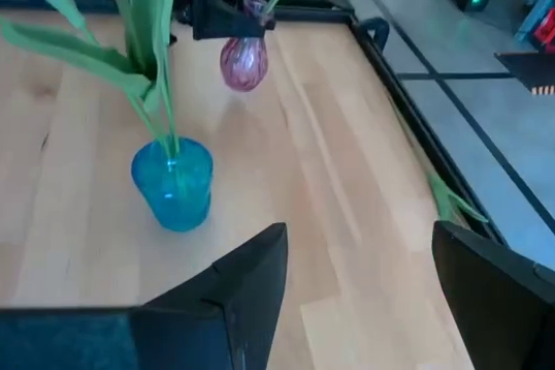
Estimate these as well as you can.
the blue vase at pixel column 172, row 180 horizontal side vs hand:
left
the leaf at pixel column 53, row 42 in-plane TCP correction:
left: 10.9 cm, up: 6.2 cm
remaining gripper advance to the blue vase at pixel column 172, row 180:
17.8 cm
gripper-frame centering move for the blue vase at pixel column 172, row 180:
left: 14.2 cm, down: 4.2 cm
